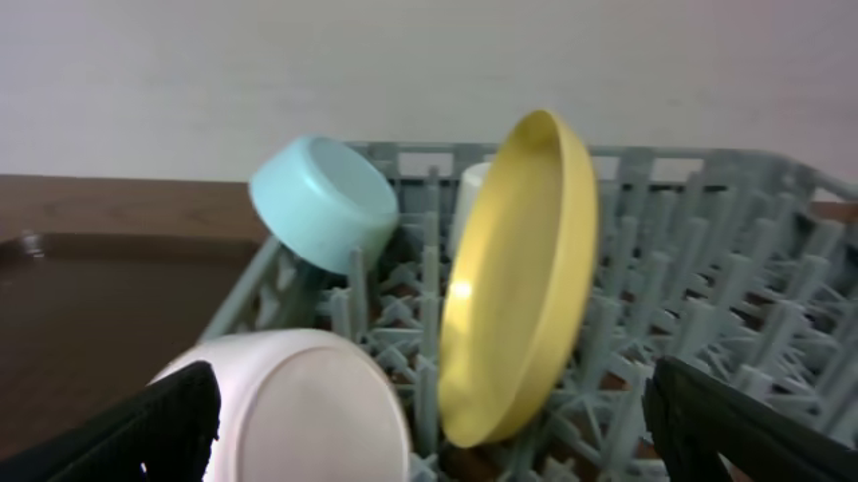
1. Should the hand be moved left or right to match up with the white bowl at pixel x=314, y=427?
left
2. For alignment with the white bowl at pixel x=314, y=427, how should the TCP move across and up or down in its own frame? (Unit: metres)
0.041 left / 0.060 down
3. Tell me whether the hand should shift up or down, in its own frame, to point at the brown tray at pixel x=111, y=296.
down
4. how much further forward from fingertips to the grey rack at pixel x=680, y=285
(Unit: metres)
0.258
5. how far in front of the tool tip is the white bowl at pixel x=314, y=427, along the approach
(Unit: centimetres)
4.6
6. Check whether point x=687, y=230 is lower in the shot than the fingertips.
no
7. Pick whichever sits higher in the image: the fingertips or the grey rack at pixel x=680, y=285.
the grey rack at pixel x=680, y=285
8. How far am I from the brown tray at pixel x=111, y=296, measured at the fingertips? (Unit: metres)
0.412
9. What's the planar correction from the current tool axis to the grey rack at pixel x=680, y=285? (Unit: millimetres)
222 right / 123 down
